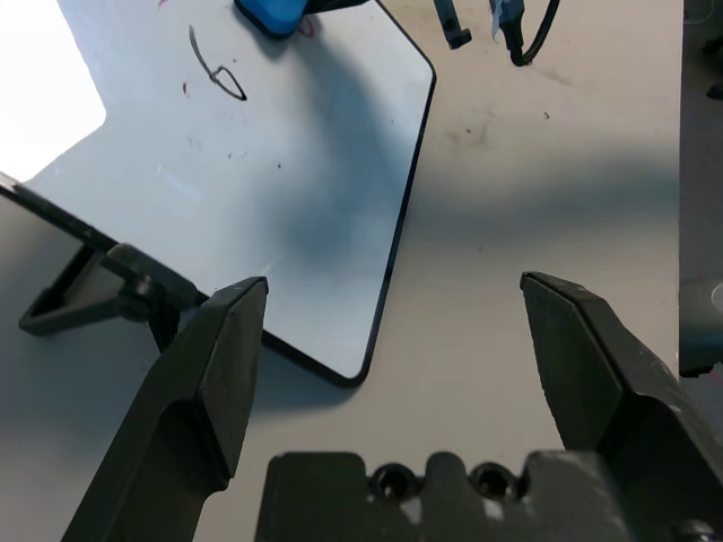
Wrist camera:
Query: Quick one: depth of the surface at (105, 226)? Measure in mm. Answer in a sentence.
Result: In camera coordinates, the surface at (105, 226) has a depth of 105 mm.
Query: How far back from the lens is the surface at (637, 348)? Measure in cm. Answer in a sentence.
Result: The surface at (637, 348) lies at roughly 8.0 cm from the camera.
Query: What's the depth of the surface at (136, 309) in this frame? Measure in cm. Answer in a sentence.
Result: The surface at (136, 309) has a depth from the camera of 10.2 cm.
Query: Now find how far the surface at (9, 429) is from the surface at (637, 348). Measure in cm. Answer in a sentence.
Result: A straight line from the surface at (637, 348) to the surface at (9, 429) would be 18.0 cm long.
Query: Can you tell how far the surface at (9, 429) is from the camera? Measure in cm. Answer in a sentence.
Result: Relative to the camera, the surface at (9, 429) sits at a depth of 14.4 cm.
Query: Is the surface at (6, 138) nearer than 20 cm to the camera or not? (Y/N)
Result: Y
